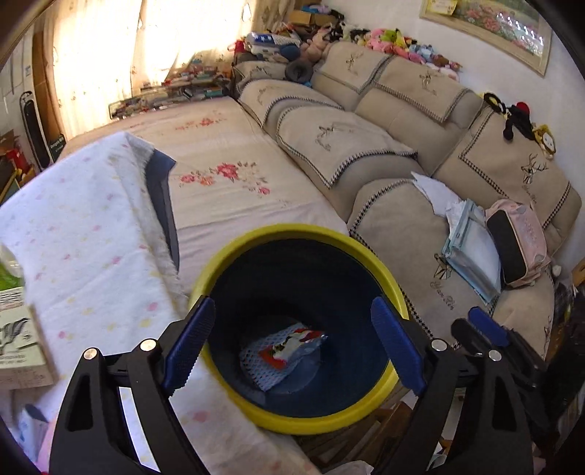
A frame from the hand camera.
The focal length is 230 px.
### between the spot at pixel [242, 402] and the spot at pixel [401, 310] which is further from camera
spot at pixel [401, 310]

### What's the distance to the spot at pixel [144, 133] from the camera position (cm)? No need to be exact. Number only.
130

### Identify whichever of the spot at pixel [201, 246] and the spot at pixel [407, 145] lies farther from the camera.
spot at pixel [407, 145]

### When you look at this photo, can you tell me which of the two, the spot at pixel [264, 85] or the spot at pixel [368, 296], is positioned farther away from the camera that took it?
spot at pixel [264, 85]

